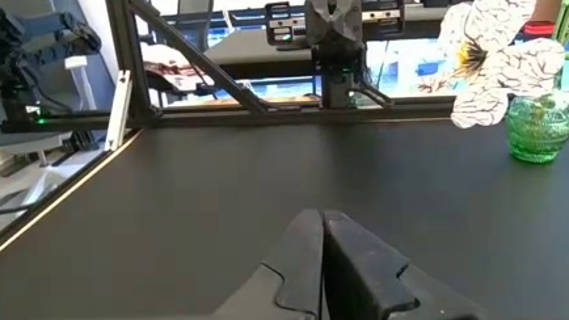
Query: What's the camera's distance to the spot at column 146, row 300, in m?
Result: 0.351 meters.
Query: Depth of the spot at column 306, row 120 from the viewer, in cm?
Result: 74.1 centimeters.
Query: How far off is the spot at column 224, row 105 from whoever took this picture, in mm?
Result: 790 millimeters.
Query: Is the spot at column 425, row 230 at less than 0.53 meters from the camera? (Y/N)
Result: Y.
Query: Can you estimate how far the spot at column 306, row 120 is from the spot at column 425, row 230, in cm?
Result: 36.6 centimeters.
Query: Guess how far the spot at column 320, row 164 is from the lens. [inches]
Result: 22.7 inches.
